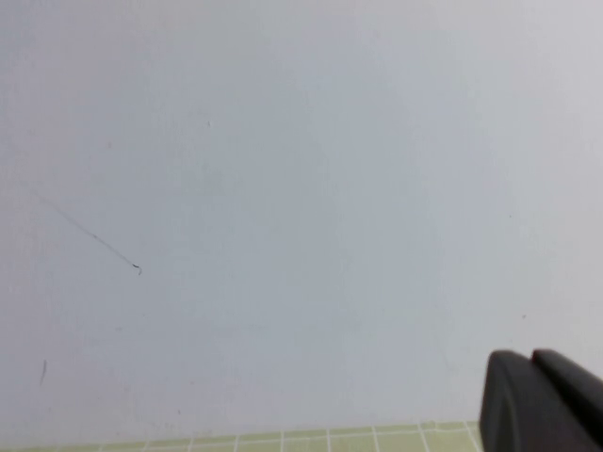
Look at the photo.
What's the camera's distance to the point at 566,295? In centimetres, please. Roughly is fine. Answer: About 57 cm from the camera.
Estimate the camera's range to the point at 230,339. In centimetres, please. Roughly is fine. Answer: Its depth is about 59 cm.
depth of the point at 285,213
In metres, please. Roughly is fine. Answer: Its depth is about 0.56 m.
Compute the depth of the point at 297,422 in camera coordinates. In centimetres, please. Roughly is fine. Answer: 62 cm from the camera.
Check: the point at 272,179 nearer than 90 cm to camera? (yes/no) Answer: Yes.
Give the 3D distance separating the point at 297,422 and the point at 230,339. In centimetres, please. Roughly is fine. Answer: Straight line: 12 cm.
